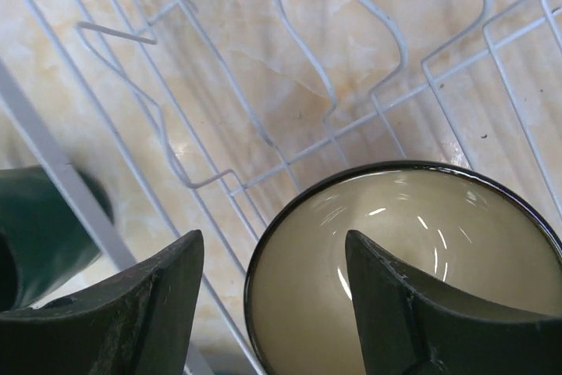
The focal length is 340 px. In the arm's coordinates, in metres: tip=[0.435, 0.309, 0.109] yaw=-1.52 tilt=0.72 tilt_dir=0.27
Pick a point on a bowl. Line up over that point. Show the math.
Bowl: at (438, 214)
Spot straight below the gripper: (274, 236)
Offset right in the image ≈ 0.069 m
Offset up in the image ≈ 0.012 m
Image right, in the arm's axes = (cos(yaw), sin(yaw)) = (cos(-1.52), sin(-1.52)) = (0.051, -0.999)
Image up, in the arm's axes = (-sin(yaw), cos(yaw)) = (0.999, 0.051)
Move = offset right · image right + offset up · image up = 0.069 · (0.051, -0.999) + 0.012 · (0.999, 0.051) = (0.016, -0.068) m
Target = tip + move = (0.435, 0.309) + (0.016, -0.068) = (0.451, 0.241) m
Length of the move = √(0.016² + (-0.068)²) = 0.070 m
Lined up to begin with (within 0.02 m)? 0.070 ≥ 0.02, so no
